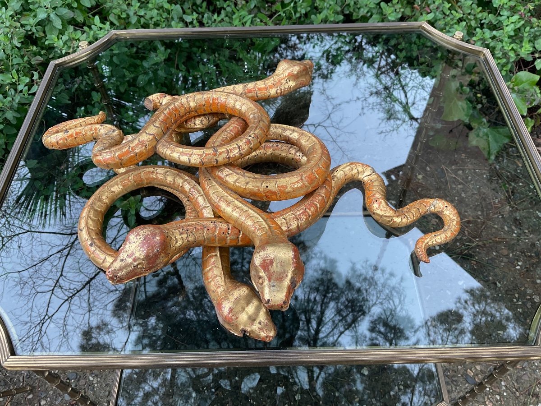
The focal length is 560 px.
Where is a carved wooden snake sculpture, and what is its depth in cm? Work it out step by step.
Position in the image: (225, 194)
Endpoints: (46, 145), (459, 227)
Span in the image = sqrt((459 - 46)^2 + (227 - 145)^2) = 421 px
Physical span: about 55.0 cm
Distance = focal length * physical span / span in the image = 560 * 55.0 / 421 = 73.2 cm
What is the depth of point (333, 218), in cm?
84.8
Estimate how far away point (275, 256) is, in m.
0.635
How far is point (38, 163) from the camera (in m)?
0.867
